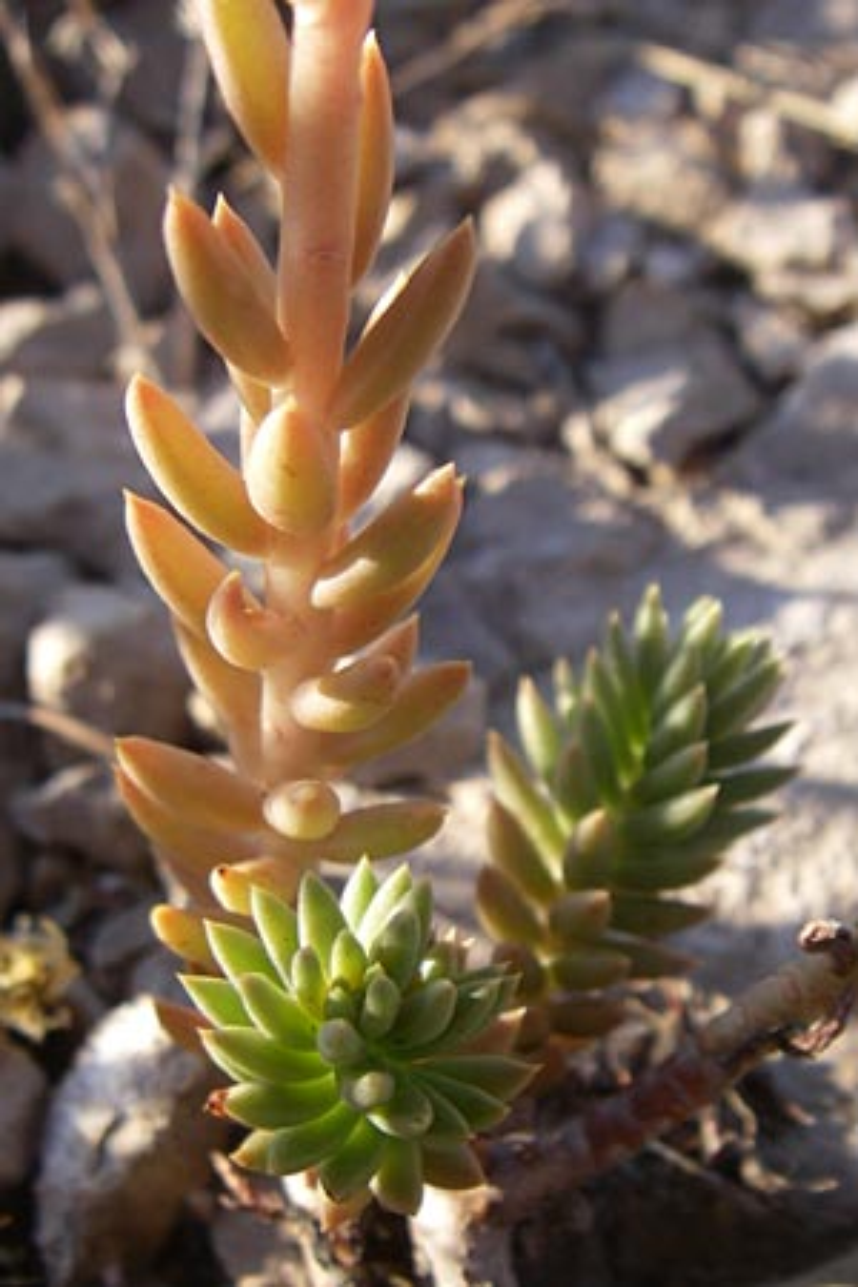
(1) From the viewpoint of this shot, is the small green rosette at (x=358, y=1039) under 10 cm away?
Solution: no
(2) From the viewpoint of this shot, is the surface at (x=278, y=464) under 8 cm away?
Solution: no
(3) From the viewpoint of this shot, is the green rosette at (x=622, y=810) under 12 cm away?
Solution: no
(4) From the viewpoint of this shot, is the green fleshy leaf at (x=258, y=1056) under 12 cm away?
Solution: no
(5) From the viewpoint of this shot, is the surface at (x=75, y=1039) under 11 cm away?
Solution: no
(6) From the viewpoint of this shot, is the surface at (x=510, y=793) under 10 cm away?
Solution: no
